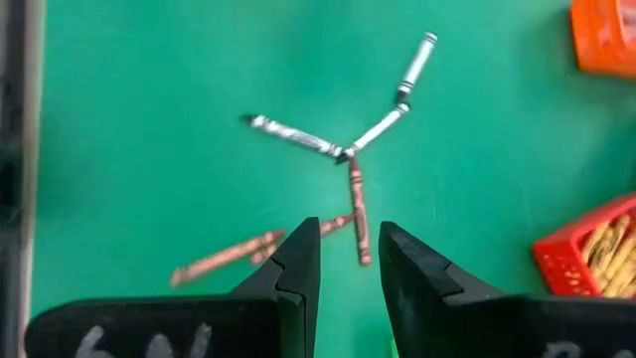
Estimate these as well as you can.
- Report the depth value at pixel (88, 224).
- 231 mm.
- Distance from camera: which is greater, pixel (75, 204) or pixel (207, 45)?
- Pixel (207, 45).
- Where along the depth axis is the brown crayons located at (360, 211), counting from the camera?
- 281 mm.
- What distance is pixel (228, 109) from the camera at?
- 277 mm.
- Depth estimate for pixel (477, 264), please.
- 296 mm.
